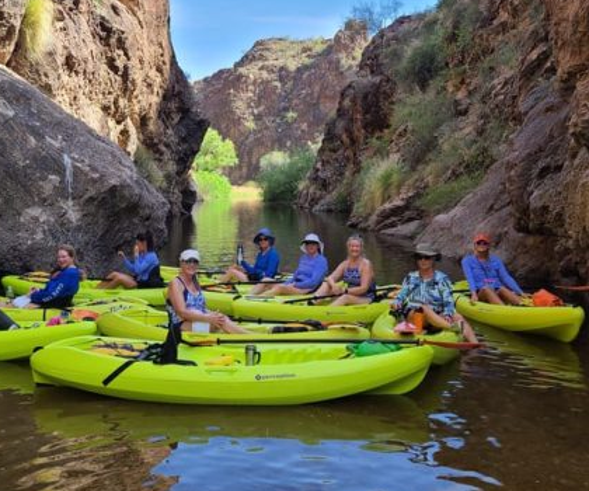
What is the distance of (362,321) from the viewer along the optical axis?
8.44m

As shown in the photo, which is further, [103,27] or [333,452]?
[103,27]

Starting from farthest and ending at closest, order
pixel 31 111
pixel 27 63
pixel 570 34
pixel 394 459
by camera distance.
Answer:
pixel 27 63 > pixel 31 111 > pixel 570 34 > pixel 394 459

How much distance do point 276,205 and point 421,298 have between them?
45.4m

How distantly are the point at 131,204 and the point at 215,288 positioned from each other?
2937 mm

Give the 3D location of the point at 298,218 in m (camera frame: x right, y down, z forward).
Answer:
(0.15, -1.29, 34.25)

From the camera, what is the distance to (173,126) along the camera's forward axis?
32.2 meters

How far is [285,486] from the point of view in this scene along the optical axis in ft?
13.7

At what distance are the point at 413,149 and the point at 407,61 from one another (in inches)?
263

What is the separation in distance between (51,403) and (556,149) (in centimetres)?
817

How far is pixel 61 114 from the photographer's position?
1236cm

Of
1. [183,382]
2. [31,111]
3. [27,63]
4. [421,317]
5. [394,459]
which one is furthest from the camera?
[27,63]

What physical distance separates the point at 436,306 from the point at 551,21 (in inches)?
240

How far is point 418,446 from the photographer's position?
4.89 m

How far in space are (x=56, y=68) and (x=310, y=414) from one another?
47.0 feet

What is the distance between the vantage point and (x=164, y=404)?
564cm

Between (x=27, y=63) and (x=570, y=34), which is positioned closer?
(x=570, y=34)

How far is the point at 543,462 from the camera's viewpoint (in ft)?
15.0

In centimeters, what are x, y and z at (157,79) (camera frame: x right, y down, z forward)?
(-552, -672, 2895)

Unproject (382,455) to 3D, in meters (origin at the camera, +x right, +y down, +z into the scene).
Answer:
(0.55, 1.32, 4.73)

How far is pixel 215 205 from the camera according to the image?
54090 millimetres

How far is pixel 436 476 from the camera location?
438 cm
